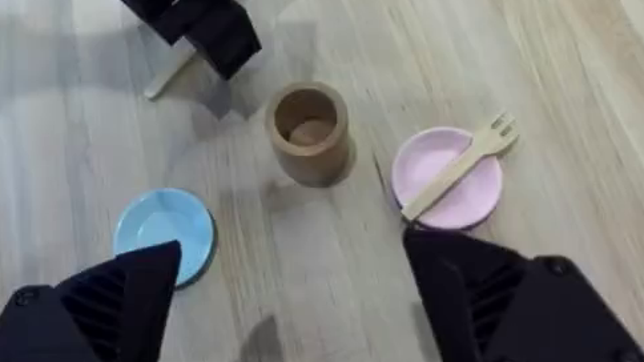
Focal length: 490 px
1. How far back from the lens is the container at pixel (309, 129)? I need it in meters. Just the number.
0.383
2. Which of the two, the fork-tipped utensil at pixel (459, 168) or the spoon at pixel (172, 73), is further from the camera?
spoon
3. How far is the spot at pixel (320, 117) beyond the spot at pixel (578, 358) as seen from the camera? I need it in meters. Just the number.
0.266
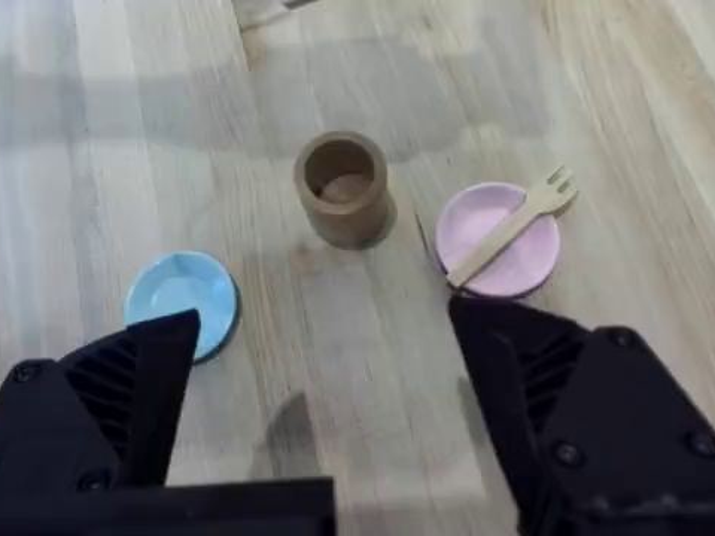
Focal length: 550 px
4. How far back from the lens is the spot at pixel (323, 447)? I need it in meters. Just the number.
0.347
5. Which of the two, the fork-headed utensil at pixel (516, 224) or the spot at pixel (678, 435), is further from the camera?
fork-headed utensil at pixel (516, 224)
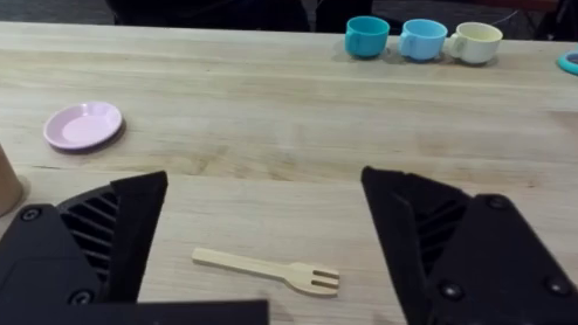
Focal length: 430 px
6. How far back from the lens is the slim pale wooden fork at pixel (266, 269)? I need it in meters. Just the number.
0.329
7. Which of the two, the spot at pixel (296, 178) or the spot at pixel (150, 284), is further from the camera?
spot at pixel (296, 178)
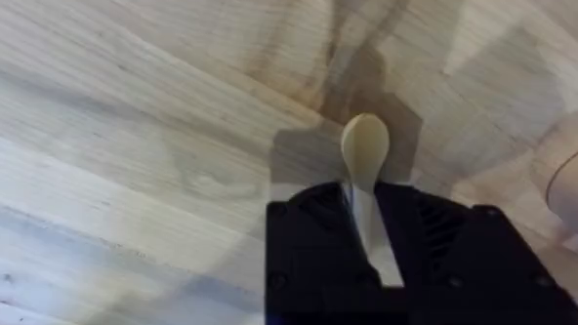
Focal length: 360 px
8. How far back from the lens is the spot at pixel (371, 211)? I need it in meters. Just the number.
0.218
9. Which of the two, the spot at pixel (173, 61) or the spoon at pixel (365, 172), is further from the camera?
spoon at pixel (365, 172)
